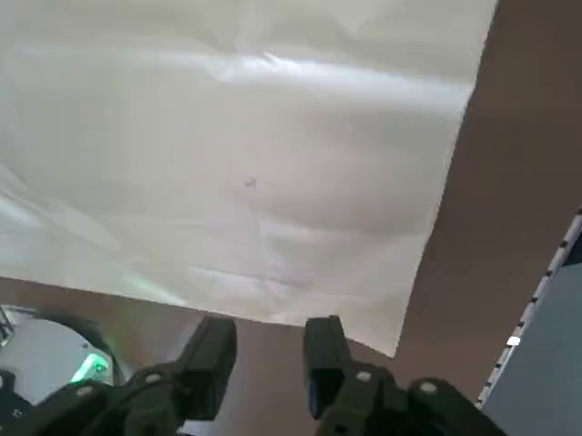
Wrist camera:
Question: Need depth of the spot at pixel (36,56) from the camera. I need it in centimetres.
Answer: 34.9

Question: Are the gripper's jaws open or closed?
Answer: The gripper's jaws are open, with a gap between them.

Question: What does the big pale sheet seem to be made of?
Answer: It seems to be made of a thin, slightly shiny fabric or a similar sheet material.

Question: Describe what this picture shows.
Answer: A black two-fingered gripper is in front of a large, creased, cream-coloured sheet on a brown surface, with part of a white device with a green light at the lower left.

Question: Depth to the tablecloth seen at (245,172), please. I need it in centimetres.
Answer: 37.8

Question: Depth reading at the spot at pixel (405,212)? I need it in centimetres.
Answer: 37.2

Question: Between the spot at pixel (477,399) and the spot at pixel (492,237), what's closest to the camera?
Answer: spot at pixel (492,237)

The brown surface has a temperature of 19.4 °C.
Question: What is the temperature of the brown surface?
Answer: The brown surface's temperature is 19.4 °C.

